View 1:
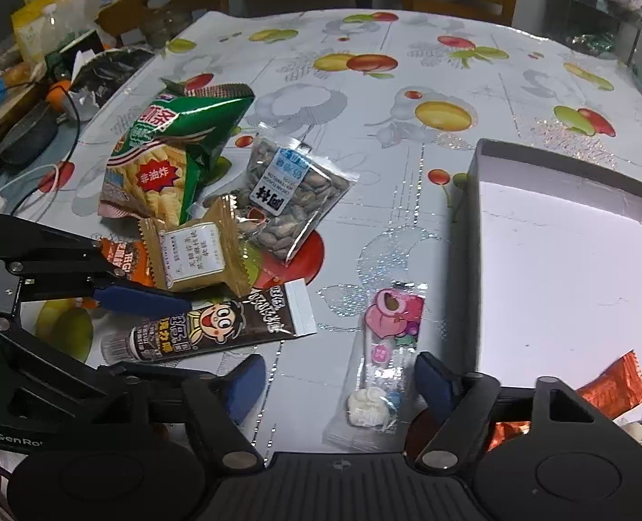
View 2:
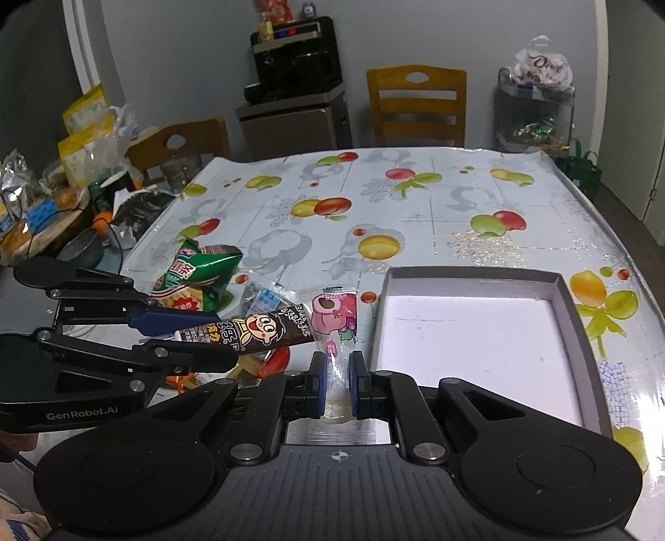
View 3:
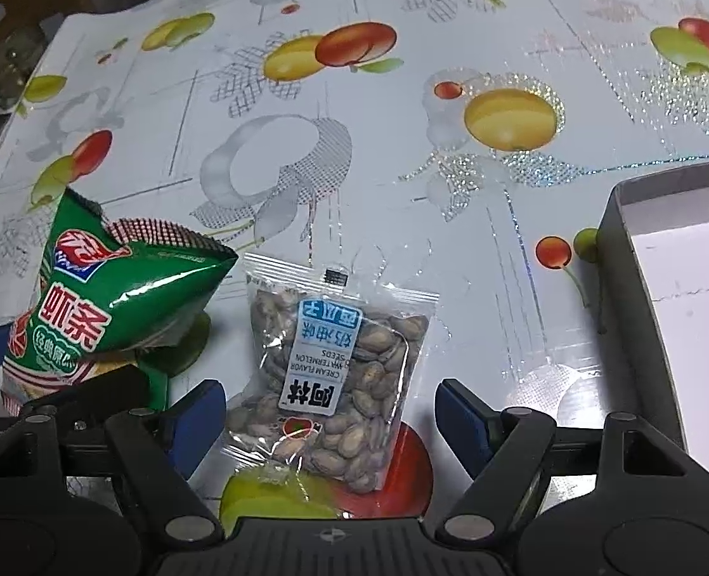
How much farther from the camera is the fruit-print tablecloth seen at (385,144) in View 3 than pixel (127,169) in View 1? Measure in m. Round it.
0.06 meters
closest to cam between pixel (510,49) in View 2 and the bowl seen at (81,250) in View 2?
the bowl seen at (81,250) in View 2
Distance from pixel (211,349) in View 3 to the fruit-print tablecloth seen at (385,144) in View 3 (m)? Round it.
0.14 meters
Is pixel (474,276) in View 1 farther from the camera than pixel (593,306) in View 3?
no
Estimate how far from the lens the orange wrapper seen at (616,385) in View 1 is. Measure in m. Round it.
0.12 meters
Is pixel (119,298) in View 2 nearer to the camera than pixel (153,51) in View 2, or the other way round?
pixel (119,298) in View 2
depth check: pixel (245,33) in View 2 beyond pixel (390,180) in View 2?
yes
